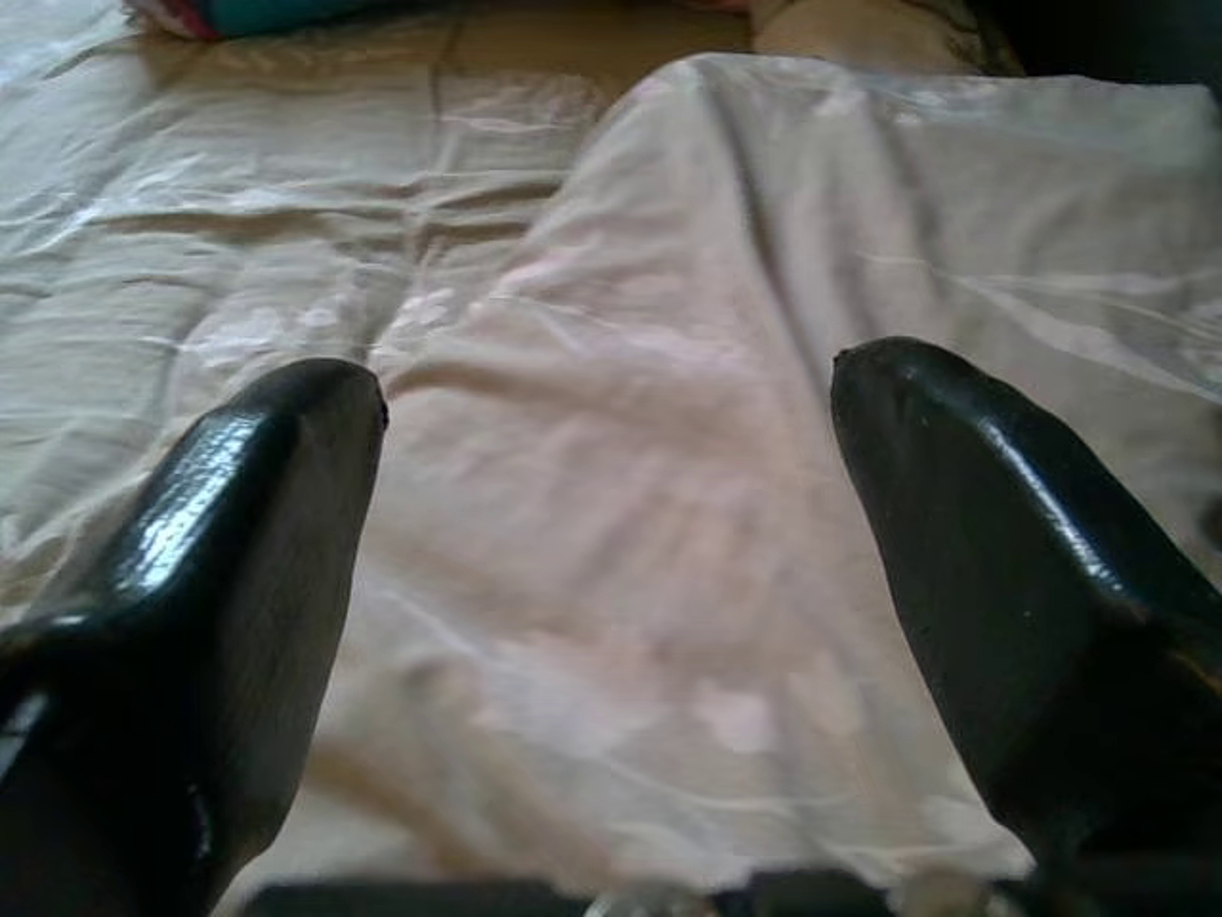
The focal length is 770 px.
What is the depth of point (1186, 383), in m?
0.289
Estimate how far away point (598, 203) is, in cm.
41.8
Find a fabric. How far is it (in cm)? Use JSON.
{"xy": [902, 37], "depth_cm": 57.5}
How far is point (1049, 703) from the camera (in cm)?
6.4
